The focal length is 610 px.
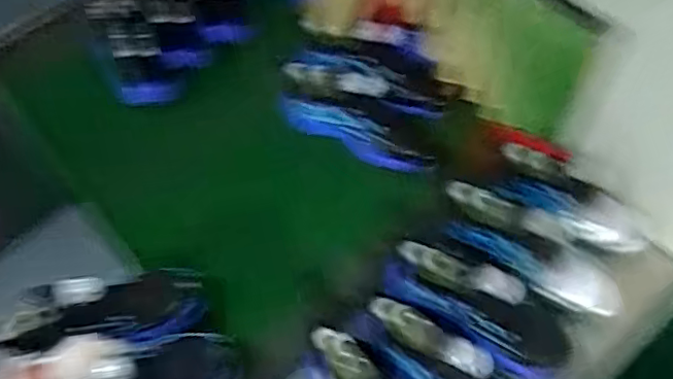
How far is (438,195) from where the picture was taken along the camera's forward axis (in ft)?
2.804

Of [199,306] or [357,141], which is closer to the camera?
[199,306]

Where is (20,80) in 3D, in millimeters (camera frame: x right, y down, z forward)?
(-526, -180, 1024)

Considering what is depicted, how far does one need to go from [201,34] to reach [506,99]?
48.9 cm

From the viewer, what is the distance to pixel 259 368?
2.441 ft

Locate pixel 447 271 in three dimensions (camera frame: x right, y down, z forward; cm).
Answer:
(12.6, 9.3, 68.0)

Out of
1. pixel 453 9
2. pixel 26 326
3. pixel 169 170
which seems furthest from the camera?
pixel 169 170

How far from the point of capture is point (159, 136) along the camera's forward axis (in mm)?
1007

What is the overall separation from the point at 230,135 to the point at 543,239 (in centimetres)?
52.4

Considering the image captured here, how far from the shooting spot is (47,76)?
102.1 centimetres

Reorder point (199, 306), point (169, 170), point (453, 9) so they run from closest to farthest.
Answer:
point (199, 306) < point (453, 9) < point (169, 170)

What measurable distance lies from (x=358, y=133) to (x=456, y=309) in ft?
1.018

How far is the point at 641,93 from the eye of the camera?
69.8 centimetres

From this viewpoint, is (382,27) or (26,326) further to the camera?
(382,27)

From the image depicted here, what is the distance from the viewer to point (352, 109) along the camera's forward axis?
2.829ft

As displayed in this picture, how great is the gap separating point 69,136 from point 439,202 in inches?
24.41

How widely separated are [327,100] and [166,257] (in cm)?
35.8

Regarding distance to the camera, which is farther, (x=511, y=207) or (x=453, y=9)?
(x=453, y=9)

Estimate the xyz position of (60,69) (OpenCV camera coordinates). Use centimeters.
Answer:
(-45.7, -19.8, 102.1)

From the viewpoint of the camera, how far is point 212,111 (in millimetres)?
990

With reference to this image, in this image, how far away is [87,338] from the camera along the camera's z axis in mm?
657

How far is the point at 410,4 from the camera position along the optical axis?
2.858 feet

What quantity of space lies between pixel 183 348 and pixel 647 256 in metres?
0.589
